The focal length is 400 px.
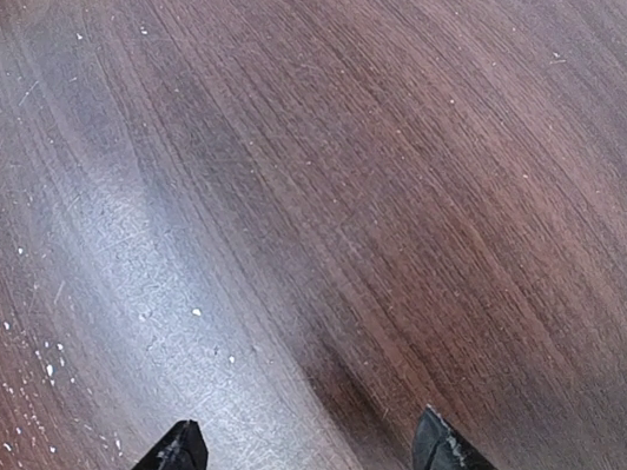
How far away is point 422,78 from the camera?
132 millimetres

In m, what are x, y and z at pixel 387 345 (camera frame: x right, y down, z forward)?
(0.024, 0.036, 0.126)

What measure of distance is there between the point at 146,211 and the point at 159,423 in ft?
0.281

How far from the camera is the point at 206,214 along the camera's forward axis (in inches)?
5.65

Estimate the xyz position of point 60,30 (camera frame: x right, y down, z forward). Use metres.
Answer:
(-0.144, -0.117, 0.176)

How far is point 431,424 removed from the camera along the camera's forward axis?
8.5 cm

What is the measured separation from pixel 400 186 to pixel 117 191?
11.3 cm

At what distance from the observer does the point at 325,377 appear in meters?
0.129

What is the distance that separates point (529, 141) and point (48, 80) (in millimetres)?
230

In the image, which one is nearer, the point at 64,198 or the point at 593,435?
the point at 593,435

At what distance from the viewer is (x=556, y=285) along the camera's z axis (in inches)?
4.56

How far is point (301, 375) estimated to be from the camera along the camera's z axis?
0.131 meters

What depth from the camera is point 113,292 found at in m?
0.149

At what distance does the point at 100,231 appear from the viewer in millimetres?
154

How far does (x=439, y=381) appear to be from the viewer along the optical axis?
121mm

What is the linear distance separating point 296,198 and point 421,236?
0.044 meters

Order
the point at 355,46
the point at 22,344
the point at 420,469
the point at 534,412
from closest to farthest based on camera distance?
the point at 420,469 < the point at 534,412 < the point at 355,46 < the point at 22,344

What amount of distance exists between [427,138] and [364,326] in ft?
0.218

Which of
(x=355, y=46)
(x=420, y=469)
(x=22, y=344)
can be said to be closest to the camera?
(x=420, y=469)

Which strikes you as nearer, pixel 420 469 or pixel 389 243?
pixel 420 469

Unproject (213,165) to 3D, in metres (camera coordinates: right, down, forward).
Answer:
(-0.037, -0.026, 0.145)

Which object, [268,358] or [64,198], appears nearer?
[268,358]
